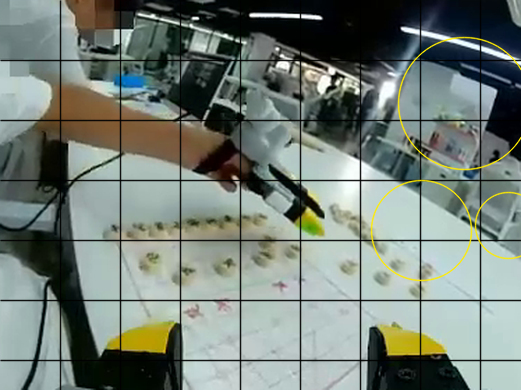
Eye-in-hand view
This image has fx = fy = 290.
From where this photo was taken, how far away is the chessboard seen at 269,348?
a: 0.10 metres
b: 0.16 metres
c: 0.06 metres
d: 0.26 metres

d

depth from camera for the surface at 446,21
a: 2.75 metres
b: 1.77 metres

a

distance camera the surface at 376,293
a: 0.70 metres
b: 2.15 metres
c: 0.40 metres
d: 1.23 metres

c

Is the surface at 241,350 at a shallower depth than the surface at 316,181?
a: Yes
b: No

a

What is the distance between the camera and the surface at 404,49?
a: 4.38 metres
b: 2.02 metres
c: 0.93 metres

a

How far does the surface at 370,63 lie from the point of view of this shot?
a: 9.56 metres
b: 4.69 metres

b

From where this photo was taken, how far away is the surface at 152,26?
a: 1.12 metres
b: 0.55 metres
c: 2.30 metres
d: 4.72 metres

d

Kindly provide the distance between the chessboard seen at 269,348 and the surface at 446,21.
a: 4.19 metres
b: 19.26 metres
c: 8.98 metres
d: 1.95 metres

a

